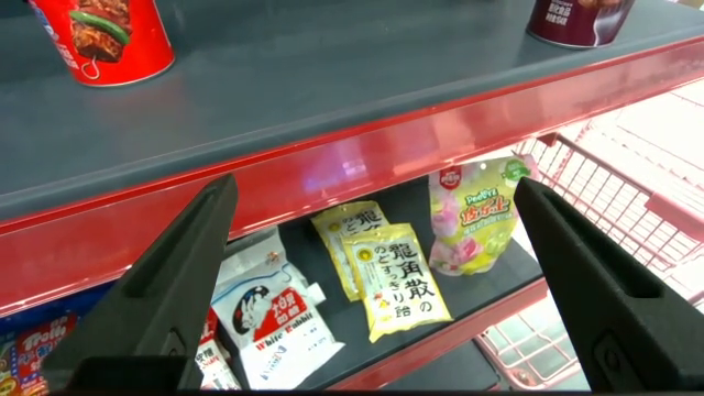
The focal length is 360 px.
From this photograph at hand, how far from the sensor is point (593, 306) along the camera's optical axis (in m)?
0.087

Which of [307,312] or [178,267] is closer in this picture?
[178,267]

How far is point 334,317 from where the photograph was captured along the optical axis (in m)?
0.557

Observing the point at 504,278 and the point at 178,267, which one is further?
the point at 504,278

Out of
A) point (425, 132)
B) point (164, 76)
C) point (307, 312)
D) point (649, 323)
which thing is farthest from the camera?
point (307, 312)

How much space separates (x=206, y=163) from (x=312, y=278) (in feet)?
1.462

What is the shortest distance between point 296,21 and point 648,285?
0.324 metres

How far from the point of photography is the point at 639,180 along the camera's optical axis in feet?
1.581

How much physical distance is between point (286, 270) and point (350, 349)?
0.151 m

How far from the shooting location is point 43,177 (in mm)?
174

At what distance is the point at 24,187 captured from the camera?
16.9cm

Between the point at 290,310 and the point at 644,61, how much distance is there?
0.479 m

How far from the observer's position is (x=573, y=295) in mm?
96

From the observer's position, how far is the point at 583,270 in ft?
0.298

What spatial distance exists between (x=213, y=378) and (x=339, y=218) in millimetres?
325

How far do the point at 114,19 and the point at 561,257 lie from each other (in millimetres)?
263

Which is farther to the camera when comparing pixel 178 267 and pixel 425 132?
pixel 425 132

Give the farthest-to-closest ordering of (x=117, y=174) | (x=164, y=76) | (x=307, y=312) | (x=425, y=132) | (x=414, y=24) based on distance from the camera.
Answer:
(x=307, y=312) > (x=414, y=24) > (x=164, y=76) > (x=425, y=132) > (x=117, y=174)

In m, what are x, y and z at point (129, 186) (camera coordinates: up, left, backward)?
(0.008, 0.104, -0.171)

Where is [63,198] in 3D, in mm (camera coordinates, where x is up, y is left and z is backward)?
(3, 130, -165)

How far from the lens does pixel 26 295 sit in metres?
0.165

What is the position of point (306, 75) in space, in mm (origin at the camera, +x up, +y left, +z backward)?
(87, 29, -244)

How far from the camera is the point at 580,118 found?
26.5 centimetres
